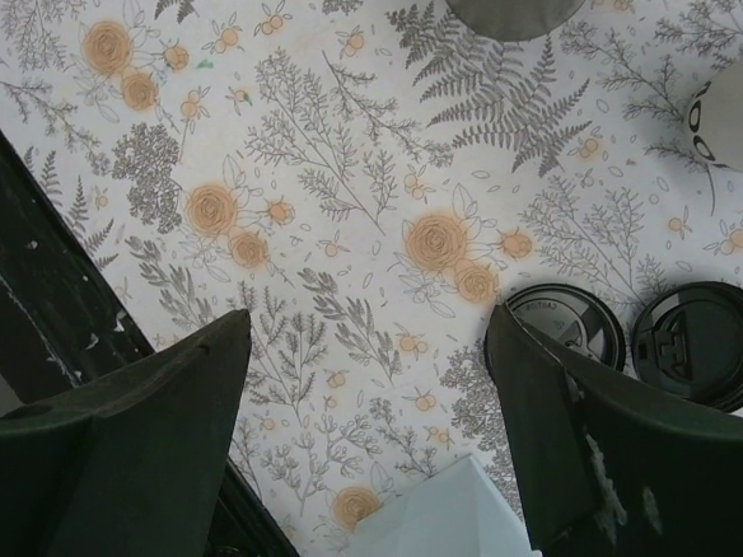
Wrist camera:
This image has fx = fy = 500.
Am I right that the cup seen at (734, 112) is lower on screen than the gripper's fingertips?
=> No
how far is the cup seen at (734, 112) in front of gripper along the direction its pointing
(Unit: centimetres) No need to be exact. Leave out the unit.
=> 14
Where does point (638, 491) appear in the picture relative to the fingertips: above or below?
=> Below
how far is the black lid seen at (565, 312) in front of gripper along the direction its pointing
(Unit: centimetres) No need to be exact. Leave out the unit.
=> 11
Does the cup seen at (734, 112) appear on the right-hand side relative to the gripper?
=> Yes
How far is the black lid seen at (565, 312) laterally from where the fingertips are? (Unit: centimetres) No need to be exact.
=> 13 to the right
